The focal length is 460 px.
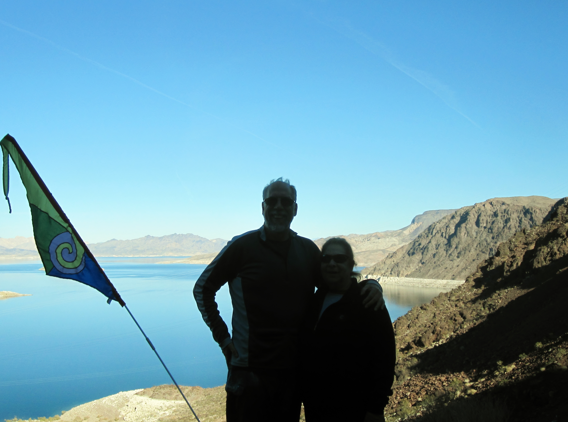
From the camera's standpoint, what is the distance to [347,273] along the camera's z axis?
7.89 ft

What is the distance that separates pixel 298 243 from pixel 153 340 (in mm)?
43286

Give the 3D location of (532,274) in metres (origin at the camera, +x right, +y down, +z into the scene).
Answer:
(7.07, 1.83, 13.09)

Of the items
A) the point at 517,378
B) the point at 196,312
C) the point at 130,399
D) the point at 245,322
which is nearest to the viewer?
the point at 245,322

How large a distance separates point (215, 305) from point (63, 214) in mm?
1240

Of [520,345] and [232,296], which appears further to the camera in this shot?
[520,345]

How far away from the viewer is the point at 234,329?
2.56 m

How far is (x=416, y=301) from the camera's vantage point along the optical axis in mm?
54036

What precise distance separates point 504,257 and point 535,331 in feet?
34.3

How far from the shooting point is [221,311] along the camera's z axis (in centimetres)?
4601

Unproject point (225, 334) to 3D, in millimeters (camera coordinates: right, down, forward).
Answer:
(-325, 687, 2519)

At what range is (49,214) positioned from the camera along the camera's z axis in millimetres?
2971

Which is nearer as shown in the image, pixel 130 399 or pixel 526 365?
pixel 526 365

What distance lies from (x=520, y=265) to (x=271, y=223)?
14550 millimetres

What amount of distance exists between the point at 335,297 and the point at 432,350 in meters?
9.25

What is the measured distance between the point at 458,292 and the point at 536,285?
201 inches

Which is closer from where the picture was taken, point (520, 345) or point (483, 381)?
point (483, 381)

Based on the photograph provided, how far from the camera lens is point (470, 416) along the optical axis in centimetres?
428

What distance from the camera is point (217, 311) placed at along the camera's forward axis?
8.25 feet

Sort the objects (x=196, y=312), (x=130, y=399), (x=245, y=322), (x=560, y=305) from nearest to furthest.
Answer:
(x=245, y=322), (x=560, y=305), (x=130, y=399), (x=196, y=312)

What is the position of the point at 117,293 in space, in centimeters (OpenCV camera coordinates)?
(-119, 59, 324)

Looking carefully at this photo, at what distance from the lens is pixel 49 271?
3.02 m

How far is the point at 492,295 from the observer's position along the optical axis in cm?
1352
